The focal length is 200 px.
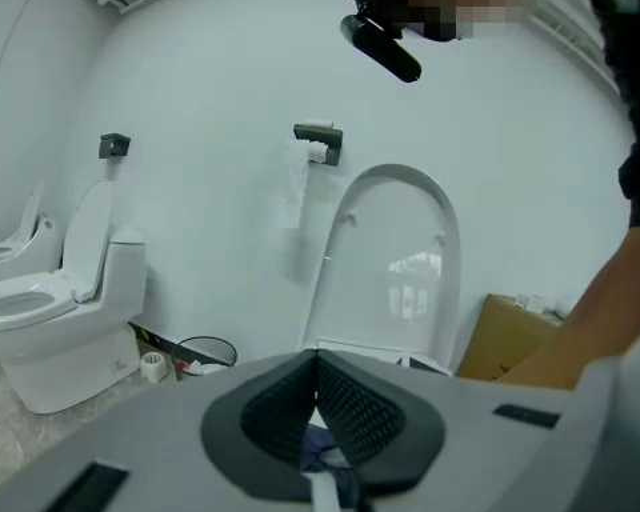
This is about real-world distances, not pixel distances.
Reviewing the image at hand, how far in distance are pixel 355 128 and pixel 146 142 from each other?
1018 mm

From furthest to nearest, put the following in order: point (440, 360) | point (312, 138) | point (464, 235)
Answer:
point (464, 235) → point (312, 138) → point (440, 360)

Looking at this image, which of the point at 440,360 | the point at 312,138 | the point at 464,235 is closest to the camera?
the point at 440,360

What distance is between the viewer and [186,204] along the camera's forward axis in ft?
2.449

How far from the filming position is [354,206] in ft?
1.636

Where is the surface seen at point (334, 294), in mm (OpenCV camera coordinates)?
(35, 94, 490)

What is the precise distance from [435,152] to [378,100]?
299 mm

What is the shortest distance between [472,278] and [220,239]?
39.91 inches

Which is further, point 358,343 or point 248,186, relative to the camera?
point 248,186

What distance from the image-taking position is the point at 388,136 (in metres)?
0.665

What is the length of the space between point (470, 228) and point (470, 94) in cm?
60.1

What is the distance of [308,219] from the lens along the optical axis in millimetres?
717

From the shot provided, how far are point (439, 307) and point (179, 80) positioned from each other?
1468 millimetres

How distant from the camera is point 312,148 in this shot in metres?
0.590

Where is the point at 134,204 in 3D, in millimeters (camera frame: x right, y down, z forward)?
(-931, -254, 768)

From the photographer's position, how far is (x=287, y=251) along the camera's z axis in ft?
2.408

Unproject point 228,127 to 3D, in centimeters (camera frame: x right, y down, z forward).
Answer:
(-37.6, -53.4, 70.0)

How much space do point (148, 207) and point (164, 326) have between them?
587mm

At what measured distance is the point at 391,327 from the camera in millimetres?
494

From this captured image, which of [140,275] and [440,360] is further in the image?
[140,275]

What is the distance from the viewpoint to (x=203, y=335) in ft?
2.629

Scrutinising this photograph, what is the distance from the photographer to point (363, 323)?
49.1cm

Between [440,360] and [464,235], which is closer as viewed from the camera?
[440,360]
